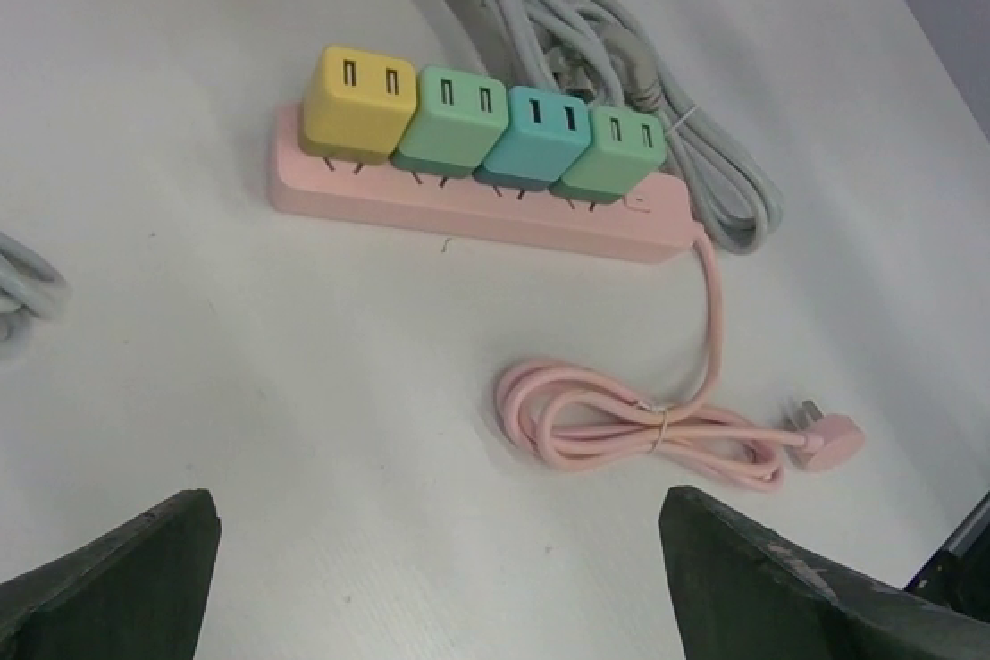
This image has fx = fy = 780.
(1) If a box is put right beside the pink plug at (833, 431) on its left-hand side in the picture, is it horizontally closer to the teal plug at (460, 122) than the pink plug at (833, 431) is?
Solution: Yes.
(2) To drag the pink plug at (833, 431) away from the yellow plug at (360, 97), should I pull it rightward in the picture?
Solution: Yes.
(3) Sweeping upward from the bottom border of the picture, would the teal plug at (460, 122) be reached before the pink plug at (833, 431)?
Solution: No.
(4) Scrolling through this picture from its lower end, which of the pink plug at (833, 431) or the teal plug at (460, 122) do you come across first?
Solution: The pink plug.
